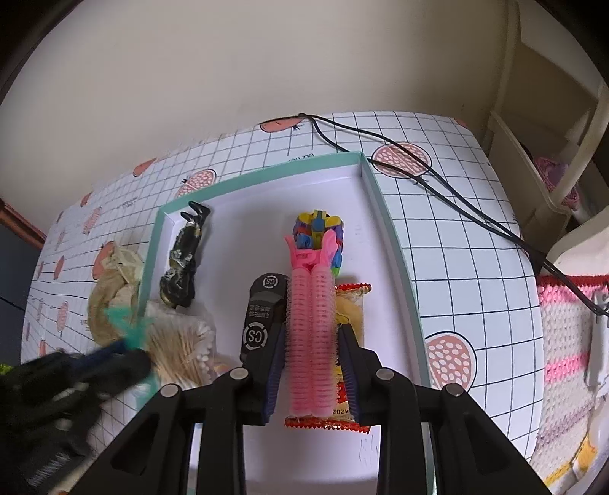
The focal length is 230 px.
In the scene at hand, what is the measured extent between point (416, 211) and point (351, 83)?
24.2 cm

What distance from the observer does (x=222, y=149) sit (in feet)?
0.973

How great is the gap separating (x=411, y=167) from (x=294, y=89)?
0.222 metres

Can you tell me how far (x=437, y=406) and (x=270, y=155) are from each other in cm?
29.3

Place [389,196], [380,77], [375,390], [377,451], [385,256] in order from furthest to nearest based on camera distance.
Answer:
[380,77] → [389,196] → [385,256] → [377,451] → [375,390]

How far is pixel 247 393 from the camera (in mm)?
72

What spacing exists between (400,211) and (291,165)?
0.112 m

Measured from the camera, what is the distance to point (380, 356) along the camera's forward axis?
0.503ft

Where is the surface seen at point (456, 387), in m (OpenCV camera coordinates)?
(0.053, 0.043, 0.063)

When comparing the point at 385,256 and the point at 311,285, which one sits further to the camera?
the point at 385,256

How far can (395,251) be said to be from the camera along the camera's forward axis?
162 mm

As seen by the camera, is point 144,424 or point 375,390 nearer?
point 144,424

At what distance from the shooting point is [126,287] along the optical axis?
211 millimetres

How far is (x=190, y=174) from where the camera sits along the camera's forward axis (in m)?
0.289

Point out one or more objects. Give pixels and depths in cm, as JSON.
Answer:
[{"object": "pink hair roller clip", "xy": [310, 324], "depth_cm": 12.0}, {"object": "yellow snack packet", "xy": [352, 308], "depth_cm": 14.7}, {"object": "tabletop", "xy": [449, 236], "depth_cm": 18.1}]

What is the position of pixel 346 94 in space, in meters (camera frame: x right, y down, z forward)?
(0.060, -0.270, 0.288)

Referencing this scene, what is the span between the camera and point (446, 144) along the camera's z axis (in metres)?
0.225

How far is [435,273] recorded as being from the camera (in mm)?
171
